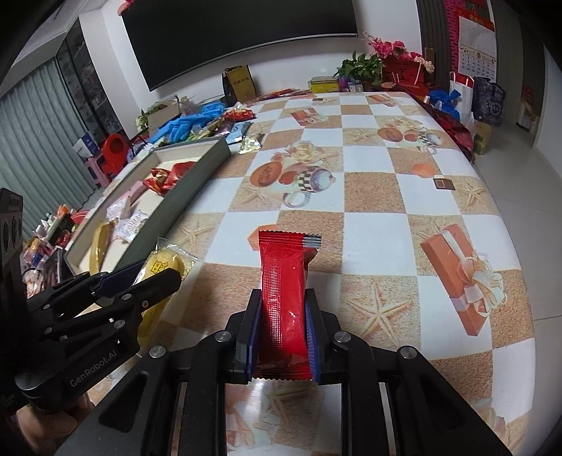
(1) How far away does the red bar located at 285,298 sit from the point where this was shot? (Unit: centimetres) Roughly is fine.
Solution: 10 cm
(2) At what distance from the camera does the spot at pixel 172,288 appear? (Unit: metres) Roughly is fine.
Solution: 0.14 m
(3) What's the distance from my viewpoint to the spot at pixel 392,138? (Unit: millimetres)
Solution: 266 mm
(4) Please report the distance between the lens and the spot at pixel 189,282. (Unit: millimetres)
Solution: 185 mm
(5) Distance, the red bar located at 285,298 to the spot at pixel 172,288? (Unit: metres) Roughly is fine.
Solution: 0.09 m
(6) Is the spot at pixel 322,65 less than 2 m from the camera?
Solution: Yes
